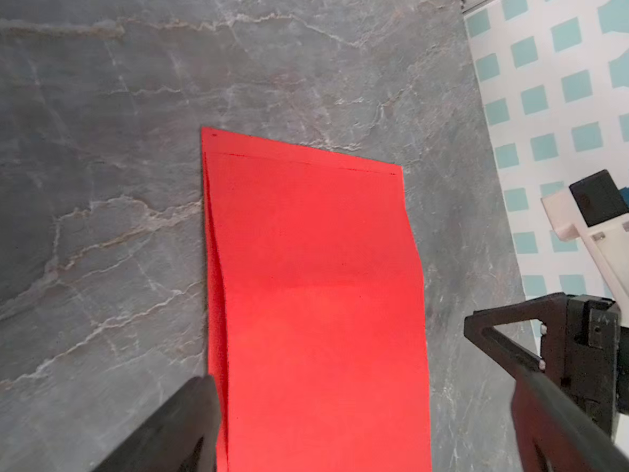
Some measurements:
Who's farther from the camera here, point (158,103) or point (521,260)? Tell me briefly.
Point (521,260) is more distant.
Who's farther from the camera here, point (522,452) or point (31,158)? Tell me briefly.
Point (31,158) is more distant.
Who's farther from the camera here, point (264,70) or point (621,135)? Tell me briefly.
Point (621,135) is more distant.
